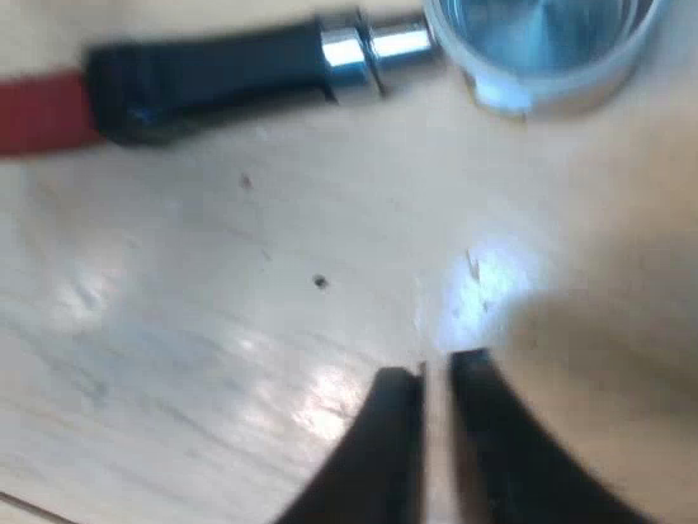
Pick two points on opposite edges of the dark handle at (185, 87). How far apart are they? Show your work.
True span: about 6.9 cm
Opposite edges: (91, 99), (326, 70)
Span in the image = sqrt((326 - 91)^2 + (99 - 70)^2) = 237 px
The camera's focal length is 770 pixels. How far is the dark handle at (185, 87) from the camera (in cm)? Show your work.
Depth = focal length * true span / span in the image = 770 * 6.9 / 237 = 22.4 cm
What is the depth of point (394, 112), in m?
0.236
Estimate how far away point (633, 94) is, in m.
0.223
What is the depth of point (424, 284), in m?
0.235
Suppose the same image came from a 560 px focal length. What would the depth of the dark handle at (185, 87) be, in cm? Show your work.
Depth = focal length * true span / span in the image = 560 * 6.9 / 237 = 16.3 cm
